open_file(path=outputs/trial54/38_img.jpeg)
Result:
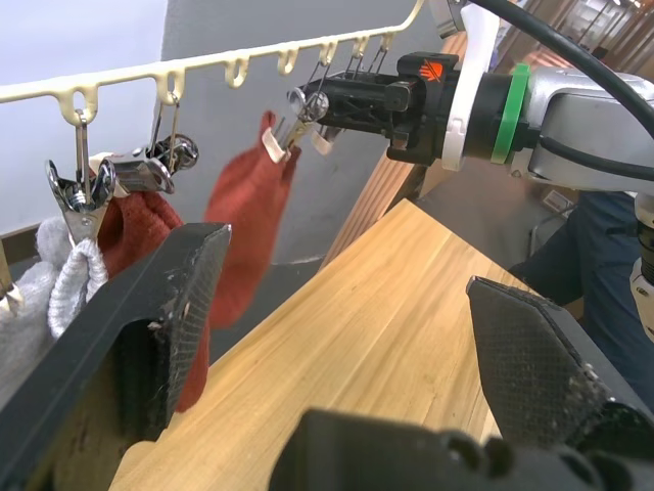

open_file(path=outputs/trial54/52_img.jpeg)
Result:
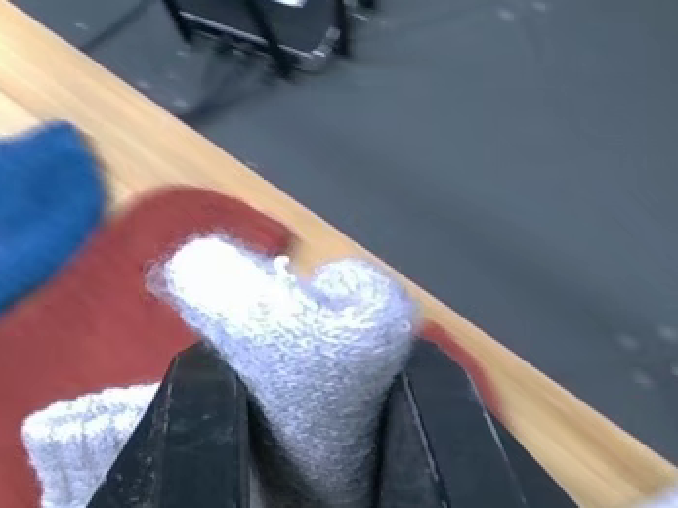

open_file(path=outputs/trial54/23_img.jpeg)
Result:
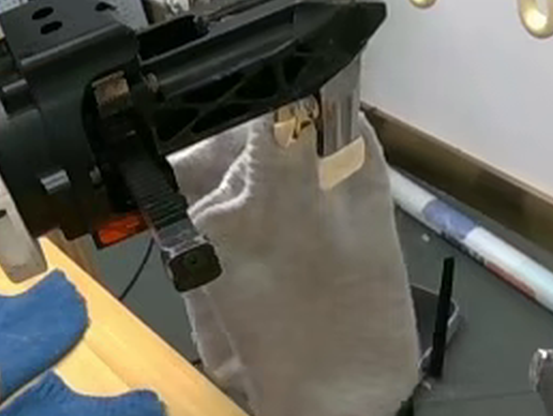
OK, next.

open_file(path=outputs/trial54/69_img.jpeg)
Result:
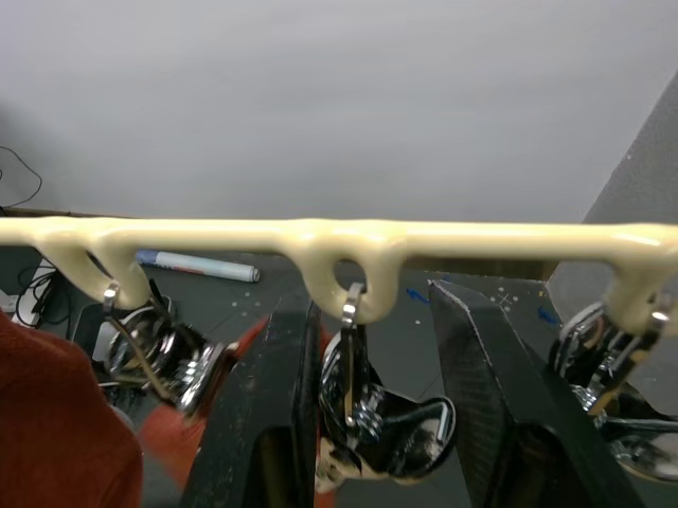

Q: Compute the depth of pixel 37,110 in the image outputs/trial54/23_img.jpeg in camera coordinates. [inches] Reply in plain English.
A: Estimated at 8.3 inches.
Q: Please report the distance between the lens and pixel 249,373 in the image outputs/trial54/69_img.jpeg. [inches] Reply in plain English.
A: 2.7 inches.
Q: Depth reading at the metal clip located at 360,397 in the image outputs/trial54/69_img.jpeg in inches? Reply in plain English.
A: Depth: 3.4 inches.
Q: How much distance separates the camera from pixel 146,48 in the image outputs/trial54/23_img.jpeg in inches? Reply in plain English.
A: It's roughly 9.2 inches from the lens.
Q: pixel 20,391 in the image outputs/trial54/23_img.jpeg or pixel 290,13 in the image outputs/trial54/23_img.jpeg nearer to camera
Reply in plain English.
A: I'd say pixel 290,13 in the image outputs/trial54/23_img.jpeg.
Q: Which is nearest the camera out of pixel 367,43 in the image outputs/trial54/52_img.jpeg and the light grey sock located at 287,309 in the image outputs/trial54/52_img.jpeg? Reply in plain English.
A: It's the light grey sock located at 287,309 in the image outputs/trial54/52_img.jpeg.
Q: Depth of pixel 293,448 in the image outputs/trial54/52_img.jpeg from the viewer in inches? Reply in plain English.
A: That's 3.1 inches.
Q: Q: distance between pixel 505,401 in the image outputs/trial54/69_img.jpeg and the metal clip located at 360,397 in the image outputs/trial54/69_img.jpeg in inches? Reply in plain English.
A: 1.3 inches or so.
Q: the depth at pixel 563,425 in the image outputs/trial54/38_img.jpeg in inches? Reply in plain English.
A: About 2.6 inches.
